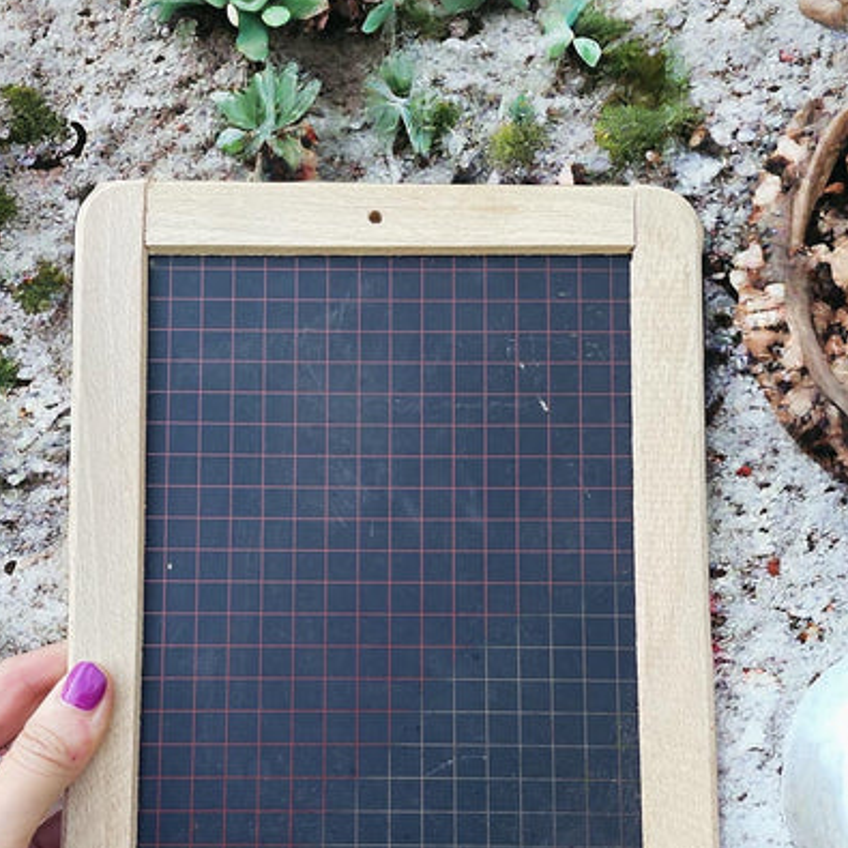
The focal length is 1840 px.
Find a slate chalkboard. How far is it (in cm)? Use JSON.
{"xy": [393, 640], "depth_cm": 54.8}
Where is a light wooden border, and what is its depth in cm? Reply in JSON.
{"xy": [662, 653], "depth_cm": 54.5}
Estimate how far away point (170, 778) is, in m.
0.542
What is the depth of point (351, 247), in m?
0.548
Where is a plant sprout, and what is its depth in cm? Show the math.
Pixel: (267, 117)
Opposite edges: (235, 155), (297, 65)
Size in the image = √((297 - 235)² + (155 - 65)²) = 109 px
Physical size ≈ 3.3 cm
Depth = focal length × physical size / size in the image = 1840 × 3.3 / 109 = 55.7 cm
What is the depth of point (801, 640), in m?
0.563
